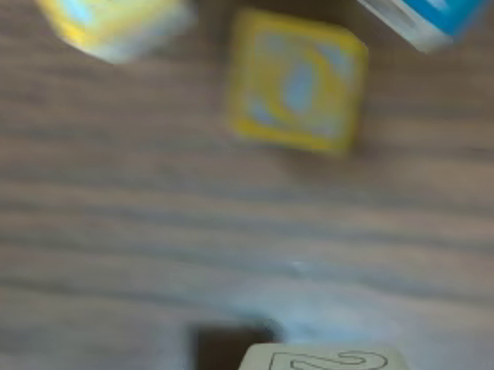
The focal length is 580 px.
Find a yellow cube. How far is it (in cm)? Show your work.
Position in the image: (298, 55)
Edges: (283, 143), (305, 22)
Apparent span = √((305 - 283)² + (143 - 22)²) = 123 px
Physical span ≈ 3.0 cm
Depth = focal length × physical span / apparent span = 580 × 3.0 / 123 = 14.1 cm
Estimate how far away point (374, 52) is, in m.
0.174
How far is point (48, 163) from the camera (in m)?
0.174
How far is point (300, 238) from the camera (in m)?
0.185
